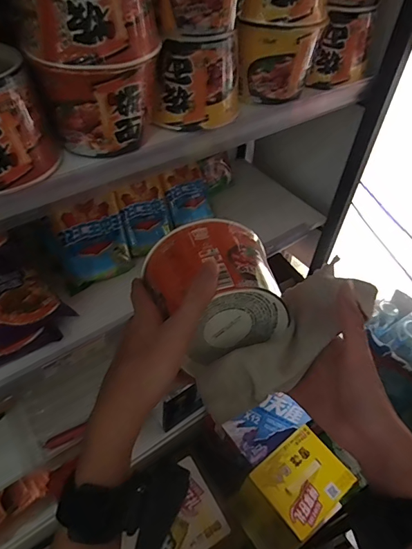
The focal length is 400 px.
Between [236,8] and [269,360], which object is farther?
[236,8]

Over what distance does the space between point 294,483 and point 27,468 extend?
583mm

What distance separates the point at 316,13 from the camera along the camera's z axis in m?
0.531

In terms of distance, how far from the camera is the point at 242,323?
39.6cm

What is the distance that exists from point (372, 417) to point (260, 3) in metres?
0.495

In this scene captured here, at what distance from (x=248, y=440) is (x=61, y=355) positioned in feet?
2.154

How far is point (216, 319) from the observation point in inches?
15.19

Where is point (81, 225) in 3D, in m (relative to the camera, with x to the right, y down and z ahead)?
(-0.208, -0.081, 0.676)

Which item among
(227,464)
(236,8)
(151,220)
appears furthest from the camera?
(227,464)

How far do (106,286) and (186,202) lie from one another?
234 mm

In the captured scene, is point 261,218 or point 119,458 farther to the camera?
point 261,218

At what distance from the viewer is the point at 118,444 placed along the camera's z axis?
11.65 inches

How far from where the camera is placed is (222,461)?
1.176 metres

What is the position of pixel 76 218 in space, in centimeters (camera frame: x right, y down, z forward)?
(-21.4, -9.3, 66.9)

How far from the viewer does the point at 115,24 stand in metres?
0.381

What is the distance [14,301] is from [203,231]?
0.357 m

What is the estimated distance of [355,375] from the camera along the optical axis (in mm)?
338

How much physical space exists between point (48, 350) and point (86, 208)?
0.778ft

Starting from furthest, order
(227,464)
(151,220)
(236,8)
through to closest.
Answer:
(227,464)
(151,220)
(236,8)

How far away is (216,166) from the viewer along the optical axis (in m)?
0.912

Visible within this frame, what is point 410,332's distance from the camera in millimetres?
1149

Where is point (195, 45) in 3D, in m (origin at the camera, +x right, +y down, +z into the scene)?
(-0.012, -0.270, 0.478)

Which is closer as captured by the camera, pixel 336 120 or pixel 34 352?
pixel 34 352
